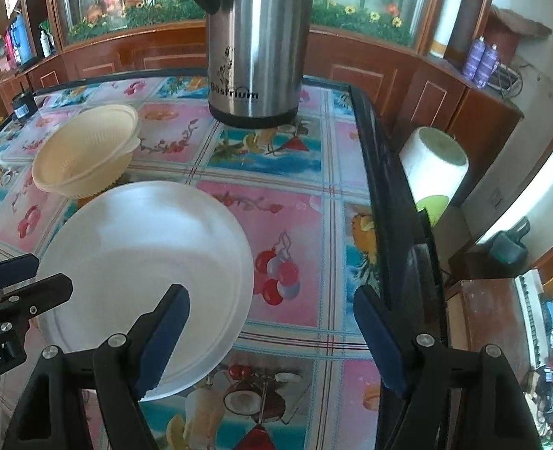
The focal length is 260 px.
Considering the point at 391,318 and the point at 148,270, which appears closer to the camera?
the point at 391,318

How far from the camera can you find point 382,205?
0.249 metres

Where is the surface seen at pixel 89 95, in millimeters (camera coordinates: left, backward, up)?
(364, -361, 248)

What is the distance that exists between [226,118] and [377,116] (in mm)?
233

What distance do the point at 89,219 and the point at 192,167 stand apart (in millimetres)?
129

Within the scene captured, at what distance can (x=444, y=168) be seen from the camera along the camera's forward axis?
776 mm

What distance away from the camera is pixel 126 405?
0.045 meters

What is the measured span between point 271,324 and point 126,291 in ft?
0.382

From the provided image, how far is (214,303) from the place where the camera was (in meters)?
0.181

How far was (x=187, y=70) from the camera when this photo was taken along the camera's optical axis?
40.7 cm

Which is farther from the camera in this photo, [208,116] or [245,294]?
[208,116]

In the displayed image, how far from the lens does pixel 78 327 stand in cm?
13.1

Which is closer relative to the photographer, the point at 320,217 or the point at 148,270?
the point at 148,270

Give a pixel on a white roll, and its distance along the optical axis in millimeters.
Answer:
(434, 168), 803 millimeters

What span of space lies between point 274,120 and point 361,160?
0.385ft

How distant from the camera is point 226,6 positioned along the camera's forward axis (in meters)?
0.189

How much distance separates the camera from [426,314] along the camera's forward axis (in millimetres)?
187

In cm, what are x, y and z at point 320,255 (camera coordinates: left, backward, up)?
(-3.7, -21.4, -2.6)
